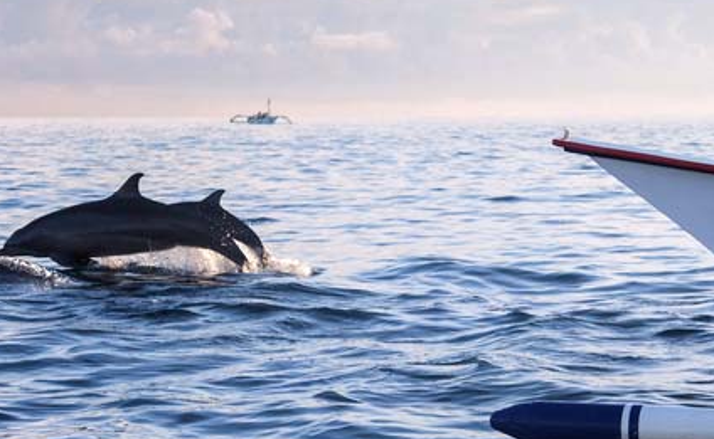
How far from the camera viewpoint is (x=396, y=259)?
2074 centimetres

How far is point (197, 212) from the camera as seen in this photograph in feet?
57.7

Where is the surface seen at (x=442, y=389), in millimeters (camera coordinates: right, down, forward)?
(645, 1290, 11329)

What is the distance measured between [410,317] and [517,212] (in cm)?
1480

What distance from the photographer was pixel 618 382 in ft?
37.3

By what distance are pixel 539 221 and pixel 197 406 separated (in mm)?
17373

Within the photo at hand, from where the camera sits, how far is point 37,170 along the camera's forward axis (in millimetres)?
50378

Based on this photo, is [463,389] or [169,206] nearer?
[463,389]

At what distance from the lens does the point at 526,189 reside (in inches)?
1515

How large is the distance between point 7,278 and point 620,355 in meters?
7.81

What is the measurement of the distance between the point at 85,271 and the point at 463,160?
41982 millimetres

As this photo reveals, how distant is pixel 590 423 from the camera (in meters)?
8.94

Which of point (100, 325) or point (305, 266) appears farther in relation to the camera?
point (305, 266)

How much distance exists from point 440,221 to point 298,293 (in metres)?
11.6

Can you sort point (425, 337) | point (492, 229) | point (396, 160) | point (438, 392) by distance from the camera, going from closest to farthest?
point (438, 392), point (425, 337), point (492, 229), point (396, 160)

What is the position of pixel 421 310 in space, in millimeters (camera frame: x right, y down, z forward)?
(680, 954, 15691)

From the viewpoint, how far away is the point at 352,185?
1589 inches

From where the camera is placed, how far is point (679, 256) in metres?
20.7

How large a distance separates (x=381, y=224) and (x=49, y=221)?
10358mm

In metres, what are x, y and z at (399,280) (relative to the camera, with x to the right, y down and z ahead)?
(0.53, 0.74, 18.39)

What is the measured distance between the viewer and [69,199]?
111 feet

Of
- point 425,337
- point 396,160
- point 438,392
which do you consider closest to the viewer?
point 438,392

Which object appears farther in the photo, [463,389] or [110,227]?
[110,227]
